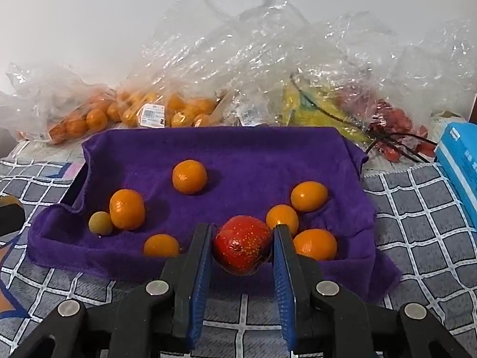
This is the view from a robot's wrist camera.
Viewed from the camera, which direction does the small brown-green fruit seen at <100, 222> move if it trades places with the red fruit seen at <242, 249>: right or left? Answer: right
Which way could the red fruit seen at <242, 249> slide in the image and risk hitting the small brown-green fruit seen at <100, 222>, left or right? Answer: left
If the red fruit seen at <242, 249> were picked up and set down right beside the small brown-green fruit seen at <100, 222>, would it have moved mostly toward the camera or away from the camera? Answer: away from the camera
